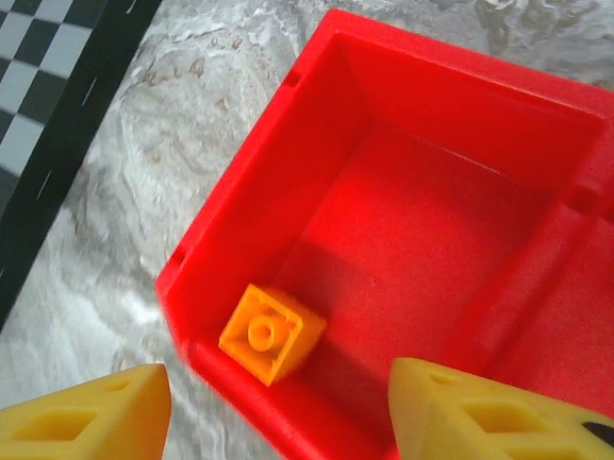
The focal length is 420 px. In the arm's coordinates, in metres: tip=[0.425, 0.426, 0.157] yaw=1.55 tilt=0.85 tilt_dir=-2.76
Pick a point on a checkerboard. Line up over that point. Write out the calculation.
Checkerboard: pixel (18, 129)
Spot straight below the gripper: (384, 369)
Gap right in the image ~ -0.248 m
Gap up in the image ~ 0.175 m
Image right, in the arm's axes = (cos(yaw), sin(yaw)) = (cos(1.55), sin(1.55)) = (0.021, 1.000)
Image up, in the arm's axes = (-sin(yaw), cos(yaw)) = (-1.000, 0.021)
Move = gap right * image right + gap up * image up = -0.248 * (0.021, 1.000) + 0.175 * (-1.000, 0.021) = (-0.180, -0.244) m
Goal = tip + move = (0.425, 0.426) + (-0.180, -0.244) = (0.245, 0.182) m
Length of the move = sqrt((-0.180)**2 + (-0.244)**2) = 0.303 m
Lined up already (within 0.02 m)? 0.303 >= 0.02, so no
